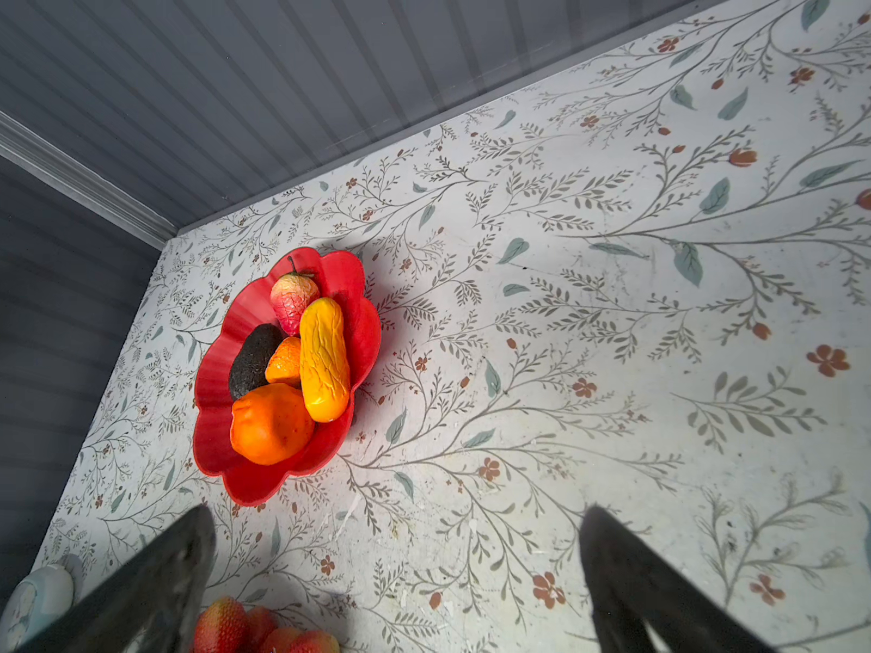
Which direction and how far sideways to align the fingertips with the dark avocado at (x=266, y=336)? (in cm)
Centering the tool tip on the dark avocado at (x=266, y=336) calls for a sideways translation of 14.8 cm to the left.
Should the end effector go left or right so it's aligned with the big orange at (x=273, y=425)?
To reach the big orange at (x=273, y=425), the hand has to go left.
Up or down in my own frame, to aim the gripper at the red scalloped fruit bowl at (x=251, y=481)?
In gripper coordinates, the vertical direction toward the red scalloped fruit bowl at (x=251, y=481) is down.
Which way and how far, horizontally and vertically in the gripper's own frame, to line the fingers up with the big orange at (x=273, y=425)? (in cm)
The in-plane displacement from the gripper axis to the big orange at (x=273, y=425) amounts to 10.9 cm to the left and 13.9 cm down.
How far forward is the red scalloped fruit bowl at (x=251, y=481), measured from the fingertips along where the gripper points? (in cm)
The remaining forward travel before the fingers are even with the red scalloped fruit bowl at (x=251, y=481) is 18.2 cm.
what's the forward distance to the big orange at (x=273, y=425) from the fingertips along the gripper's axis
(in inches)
Ignoring sideways offset, the big orange at (x=273, y=425) is ahead of the fingertips along the gripper's axis by 7.5 in.
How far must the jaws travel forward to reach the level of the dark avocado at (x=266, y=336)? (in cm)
The along-axis distance from the fingertips to the dark avocado at (x=266, y=336) works out to 30.8 cm.
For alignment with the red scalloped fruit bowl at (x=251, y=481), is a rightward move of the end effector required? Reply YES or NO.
NO
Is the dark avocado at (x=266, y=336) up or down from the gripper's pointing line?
In the gripper frame, the vertical direction toward the dark avocado at (x=266, y=336) is down.
